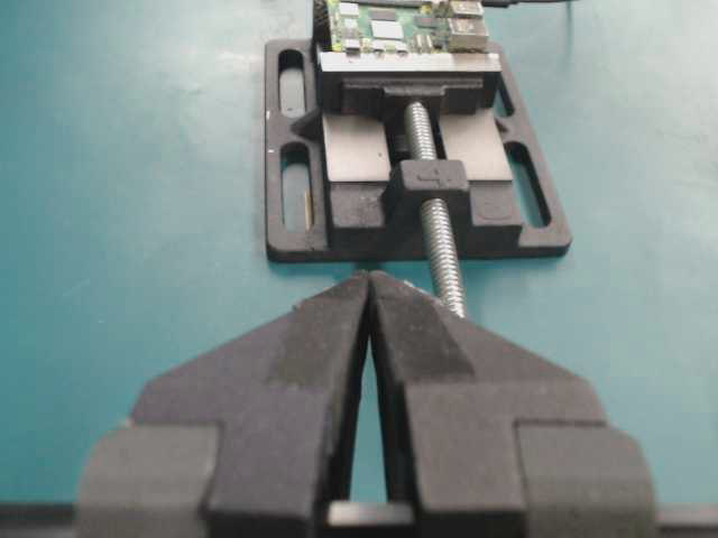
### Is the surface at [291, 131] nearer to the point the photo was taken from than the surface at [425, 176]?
Nope

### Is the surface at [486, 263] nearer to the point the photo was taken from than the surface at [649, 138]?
Yep

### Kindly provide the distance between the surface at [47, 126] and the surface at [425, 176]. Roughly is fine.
I'd say 241 mm.

